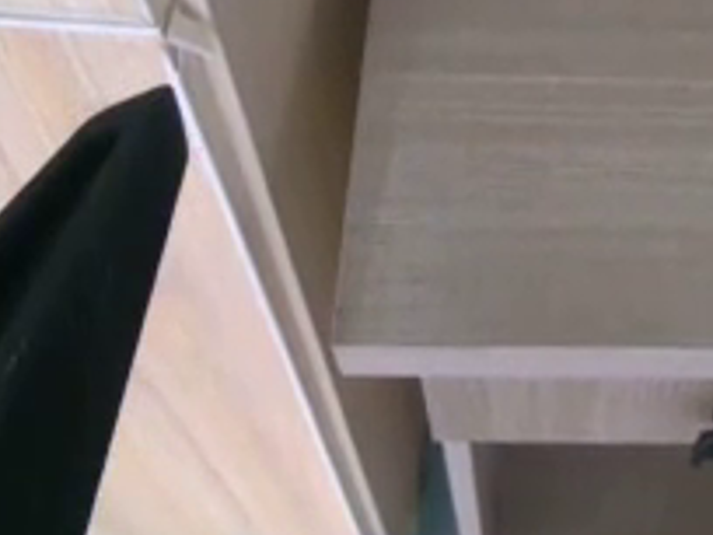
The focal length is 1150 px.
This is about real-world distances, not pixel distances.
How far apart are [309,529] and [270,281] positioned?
1.277ft

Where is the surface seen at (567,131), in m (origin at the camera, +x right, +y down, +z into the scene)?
(0.085, -0.055, 0.470)

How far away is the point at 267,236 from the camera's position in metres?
0.511

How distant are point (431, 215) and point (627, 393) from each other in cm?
11.1

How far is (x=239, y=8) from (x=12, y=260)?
333mm

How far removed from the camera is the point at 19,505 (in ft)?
0.319

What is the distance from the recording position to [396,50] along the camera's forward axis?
49.9 cm

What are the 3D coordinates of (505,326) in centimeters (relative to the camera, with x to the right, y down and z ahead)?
(5.4, 2.2, 43.5)

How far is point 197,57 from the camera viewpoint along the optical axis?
41.0 centimetres

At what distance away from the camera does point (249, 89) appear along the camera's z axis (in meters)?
0.446

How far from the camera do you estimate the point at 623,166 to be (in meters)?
0.460

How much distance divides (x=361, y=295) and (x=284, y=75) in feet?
0.346

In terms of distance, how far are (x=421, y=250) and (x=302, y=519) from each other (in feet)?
1.442

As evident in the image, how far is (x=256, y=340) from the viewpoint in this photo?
1.918 ft

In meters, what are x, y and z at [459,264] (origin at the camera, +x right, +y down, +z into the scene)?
(0.039, -0.001, 0.449)

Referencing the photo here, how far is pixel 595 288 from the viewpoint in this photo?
0.437m

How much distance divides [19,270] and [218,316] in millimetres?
460

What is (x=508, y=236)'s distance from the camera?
452 millimetres
